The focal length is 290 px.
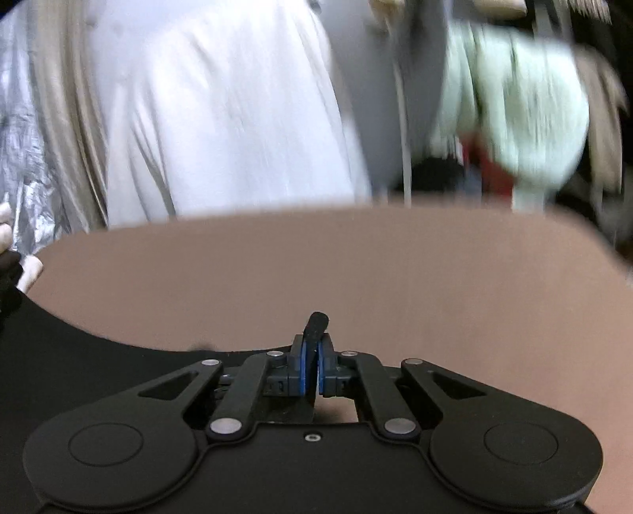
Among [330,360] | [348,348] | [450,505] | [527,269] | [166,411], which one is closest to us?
[450,505]

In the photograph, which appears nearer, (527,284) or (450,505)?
(450,505)

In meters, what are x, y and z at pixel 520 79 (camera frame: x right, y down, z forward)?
(0.545, -0.517, 0.503)

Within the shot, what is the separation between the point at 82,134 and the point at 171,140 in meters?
0.762

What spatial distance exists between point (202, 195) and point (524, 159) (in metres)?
0.892

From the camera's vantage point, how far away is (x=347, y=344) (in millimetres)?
221

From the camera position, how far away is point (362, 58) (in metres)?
0.698

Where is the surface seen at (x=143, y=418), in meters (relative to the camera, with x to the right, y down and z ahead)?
(-0.039, 0.033, 0.053)

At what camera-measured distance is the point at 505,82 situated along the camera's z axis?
0.534 metres

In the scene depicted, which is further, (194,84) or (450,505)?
(194,84)

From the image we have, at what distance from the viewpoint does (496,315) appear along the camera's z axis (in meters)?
0.218

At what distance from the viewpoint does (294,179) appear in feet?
2.218

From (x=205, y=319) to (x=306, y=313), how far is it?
0.330 feet

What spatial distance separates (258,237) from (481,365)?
0.332 meters

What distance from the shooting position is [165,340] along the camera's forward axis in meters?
0.250

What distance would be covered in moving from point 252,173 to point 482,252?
22.16 inches

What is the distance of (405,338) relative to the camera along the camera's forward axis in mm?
217

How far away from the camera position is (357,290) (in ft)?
0.914

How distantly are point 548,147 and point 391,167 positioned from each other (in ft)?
1.599

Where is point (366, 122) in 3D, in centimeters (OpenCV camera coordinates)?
(15.0, -43.4, 75.5)

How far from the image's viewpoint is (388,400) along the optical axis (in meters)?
0.067

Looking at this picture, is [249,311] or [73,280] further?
[73,280]

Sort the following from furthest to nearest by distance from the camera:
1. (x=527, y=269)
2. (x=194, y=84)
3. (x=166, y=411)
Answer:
(x=194, y=84), (x=527, y=269), (x=166, y=411)
